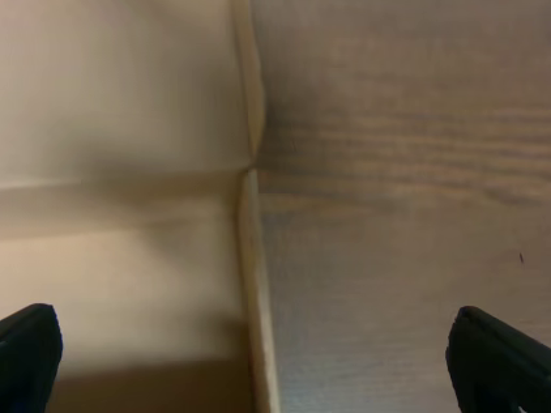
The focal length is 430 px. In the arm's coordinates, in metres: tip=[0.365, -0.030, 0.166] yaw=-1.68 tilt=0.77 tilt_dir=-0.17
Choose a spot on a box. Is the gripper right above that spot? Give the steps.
Box: pixel (46, 90)
Where the gripper would land: (231, 319)
Error right in the picture ≈ -0.090 m
Error up in the picture ≈ 0.102 m
Picture right, in the arm's axes = (cos(yaw), sin(yaw)) = (cos(-1.68), sin(-1.68)) = (-0.109, -0.994)
Picture up, in the arm's axes = (-sin(yaw), cos(yaw)) = (0.994, -0.109)
Move = error right · picture right + error up · picture up = -0.090 · (-0.109, -0.994) + 0.102 · (0.994, -0.109) = (0.111, 0.078) m
Target = tip + move = (0.365, -0.030) + (0.111, 0.078) = (0.476, 0.048) m
Distance to move = √(0.111² + 0.078²) = 0.136 m
Lined up (within 0.02 m)? 0.136 ≥ 0.02, so no
